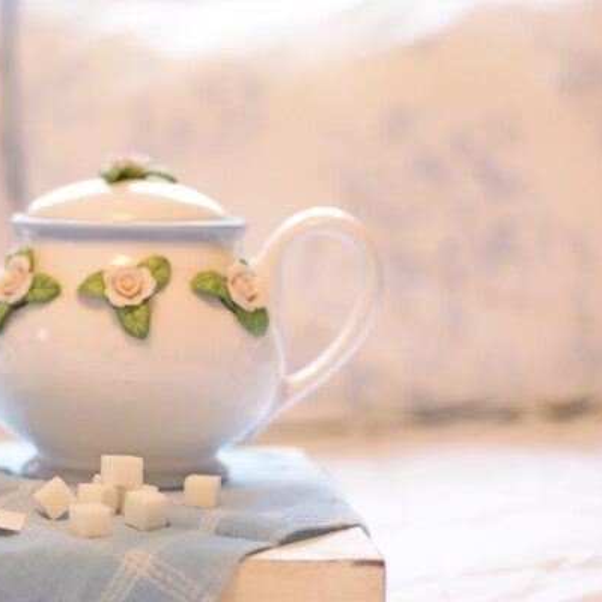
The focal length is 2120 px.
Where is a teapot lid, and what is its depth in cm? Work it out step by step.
Position in the image: (127, 196)
Opposite edges: (27, 206), (218, 203)
Apparent size = sqrt((218 - 27)^2 + (206 - 203)^2) = 191 px
True size: about 9.3 cm
Depth = focal length * true size / apparent size = 2120 * 9.3 / 191 = 103.2 cm
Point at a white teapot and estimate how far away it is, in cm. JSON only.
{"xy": [121, 322], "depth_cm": 100.4}
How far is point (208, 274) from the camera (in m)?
1.017
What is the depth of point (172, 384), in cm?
100.7
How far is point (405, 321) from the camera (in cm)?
140.7
